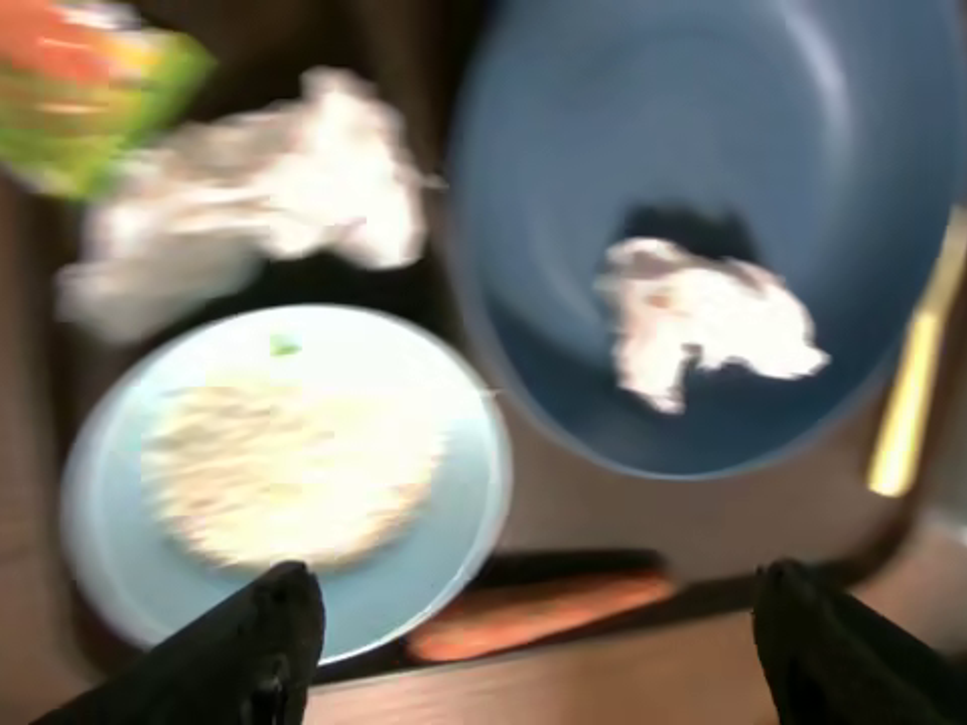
- Tell me the horizontal and vertical moves to align the end effector with the carrot at (538,617). [inches] Just the number. Use signs: + is right and up.
= 0.1, -5.6
- Teleop check: in the wrist view, should I jog up or down to line up with the crumpled tissue at (256,192), and how far (inches)? Just the number. Positive means up.
= 1.5
- need the TCP aimed at the green-and-orange wrapper at (57,73), camera frame up or down?
= up
- What is the forward (approach-axis) distance from the jaw tips to the crumpled tissue at (256,192) (inches)? Just the number.
= 4.1
- Give the lateral move that would center the gripper on the crumpled tissue at (256,192). [inches] Just the number. Use signs: + is right.
= -2.9
- Is the green-and-orange wrapper at (57,73) leftward or rightward of the gripper?
= left
